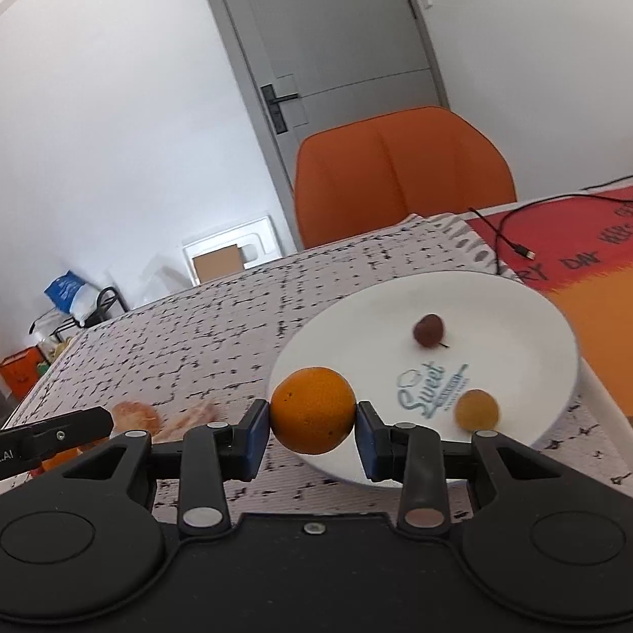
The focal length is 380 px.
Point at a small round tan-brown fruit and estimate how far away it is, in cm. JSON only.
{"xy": [476, 407], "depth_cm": 19.5}
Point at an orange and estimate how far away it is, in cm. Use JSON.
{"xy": [313, 403], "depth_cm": 11.9}
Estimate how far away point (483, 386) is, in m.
0.23
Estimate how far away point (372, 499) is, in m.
0.19
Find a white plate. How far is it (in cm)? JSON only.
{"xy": [513, 346], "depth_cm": 23.9}
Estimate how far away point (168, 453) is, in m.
0.09
